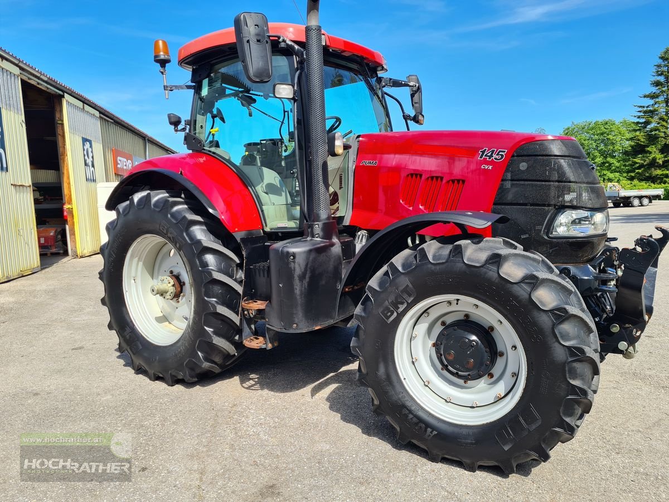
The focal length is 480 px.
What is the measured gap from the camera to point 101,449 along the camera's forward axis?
2648 millimetres

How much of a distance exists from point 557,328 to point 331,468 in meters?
1.30

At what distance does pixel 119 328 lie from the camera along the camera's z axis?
156 inches

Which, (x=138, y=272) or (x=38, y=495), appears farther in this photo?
(x=138, y=272)

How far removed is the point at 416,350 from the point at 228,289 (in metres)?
1.39

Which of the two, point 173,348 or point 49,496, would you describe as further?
point 173,348

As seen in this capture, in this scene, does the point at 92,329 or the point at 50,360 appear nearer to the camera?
the point at 50,360

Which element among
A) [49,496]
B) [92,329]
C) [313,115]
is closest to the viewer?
[49,496]

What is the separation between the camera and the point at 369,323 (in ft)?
8.55

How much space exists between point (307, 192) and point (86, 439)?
2010 mm

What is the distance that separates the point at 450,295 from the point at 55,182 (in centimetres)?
1394

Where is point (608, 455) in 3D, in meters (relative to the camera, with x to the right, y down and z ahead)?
(1.42, 1.06, 2.47)

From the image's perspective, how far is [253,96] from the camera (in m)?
3.51

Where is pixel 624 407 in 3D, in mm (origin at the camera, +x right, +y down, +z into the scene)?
(1850, 997, 3039)

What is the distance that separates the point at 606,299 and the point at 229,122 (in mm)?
2863

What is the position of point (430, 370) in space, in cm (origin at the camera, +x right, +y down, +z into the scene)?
(53, 66, 263)

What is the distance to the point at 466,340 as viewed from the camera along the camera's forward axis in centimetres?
249

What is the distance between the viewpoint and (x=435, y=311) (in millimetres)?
2594

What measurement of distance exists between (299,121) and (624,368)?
3.13m

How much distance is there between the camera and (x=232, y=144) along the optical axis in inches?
145

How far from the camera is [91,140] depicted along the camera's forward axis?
40.9ft

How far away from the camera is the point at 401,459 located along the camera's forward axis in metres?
2.49

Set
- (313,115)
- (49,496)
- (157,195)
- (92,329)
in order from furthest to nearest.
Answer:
(92,329) > (157,195) > (313,115) > (49,496)
